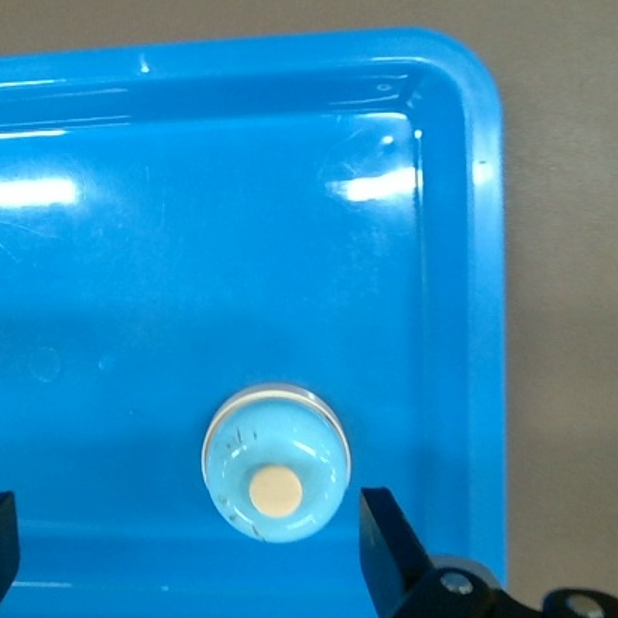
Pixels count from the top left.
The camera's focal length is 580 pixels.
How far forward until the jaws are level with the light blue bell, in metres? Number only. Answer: 0.053
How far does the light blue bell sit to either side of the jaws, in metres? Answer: right: 0.030
